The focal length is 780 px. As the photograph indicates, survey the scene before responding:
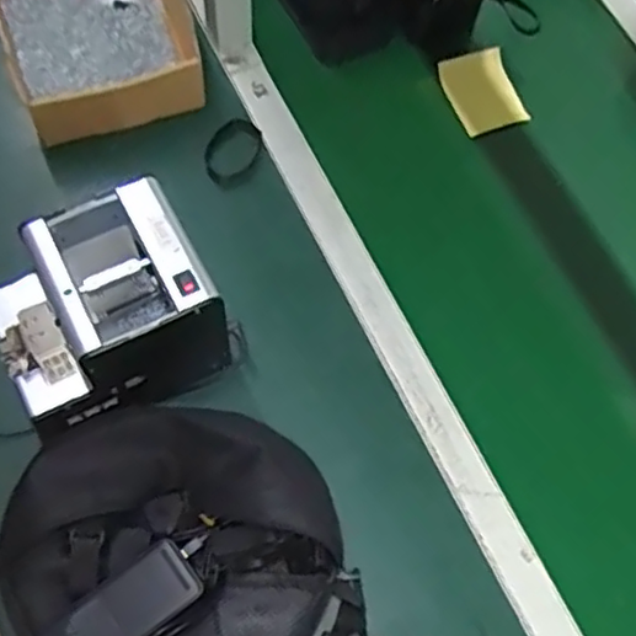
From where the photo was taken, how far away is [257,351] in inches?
28.99

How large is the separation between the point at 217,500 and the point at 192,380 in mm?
113

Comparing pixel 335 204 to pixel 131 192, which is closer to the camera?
pixel 131 192

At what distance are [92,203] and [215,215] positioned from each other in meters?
0.190

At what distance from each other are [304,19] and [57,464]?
1.741ft

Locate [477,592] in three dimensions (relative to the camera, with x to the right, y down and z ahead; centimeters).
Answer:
(13.7, 23.5, 65.7)

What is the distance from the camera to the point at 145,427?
2.073 ft

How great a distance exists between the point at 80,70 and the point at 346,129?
0.291m

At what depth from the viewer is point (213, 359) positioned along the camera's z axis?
691 mm

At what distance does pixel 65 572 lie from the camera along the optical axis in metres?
0.611

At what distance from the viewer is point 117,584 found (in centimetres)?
57.6

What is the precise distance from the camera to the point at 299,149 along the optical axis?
0.812 metres

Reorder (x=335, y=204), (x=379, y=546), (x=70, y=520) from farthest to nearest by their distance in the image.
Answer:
(x=335, y=204), (x=379, y=546), (x=70, y=520)

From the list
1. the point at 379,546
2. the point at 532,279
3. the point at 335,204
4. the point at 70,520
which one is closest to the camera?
the point at 70,520

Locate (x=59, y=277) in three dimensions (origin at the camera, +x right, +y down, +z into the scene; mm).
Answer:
(-223, -35, 674)

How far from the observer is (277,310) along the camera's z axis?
2.485 ft

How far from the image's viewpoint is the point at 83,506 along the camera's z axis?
60.2cm

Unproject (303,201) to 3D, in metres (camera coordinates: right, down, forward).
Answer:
(-0.015, -0.116, 0.791)

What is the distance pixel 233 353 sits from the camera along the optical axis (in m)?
0.696

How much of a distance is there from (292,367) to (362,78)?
34.7 centimetres

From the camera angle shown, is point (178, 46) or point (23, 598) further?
point (178, 46)

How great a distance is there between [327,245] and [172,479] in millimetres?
282

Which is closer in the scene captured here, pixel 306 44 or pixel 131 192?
pixel 131 192
